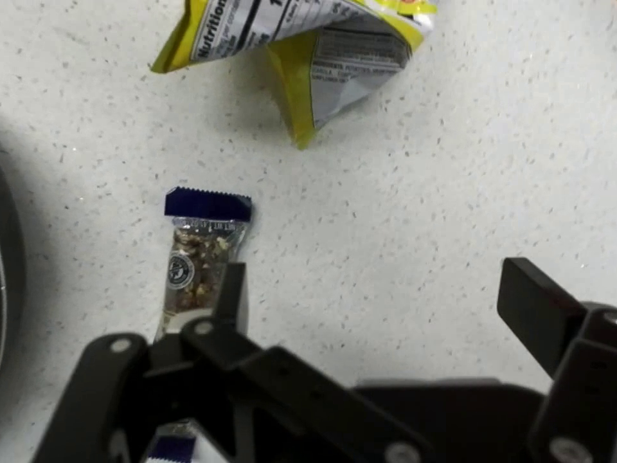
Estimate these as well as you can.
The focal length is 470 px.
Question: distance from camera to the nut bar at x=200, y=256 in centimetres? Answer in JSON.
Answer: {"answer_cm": 24.9}

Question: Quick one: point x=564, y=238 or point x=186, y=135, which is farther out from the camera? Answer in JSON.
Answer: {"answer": "point x=564, y=238"}

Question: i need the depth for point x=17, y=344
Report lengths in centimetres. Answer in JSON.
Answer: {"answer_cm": 26.5}

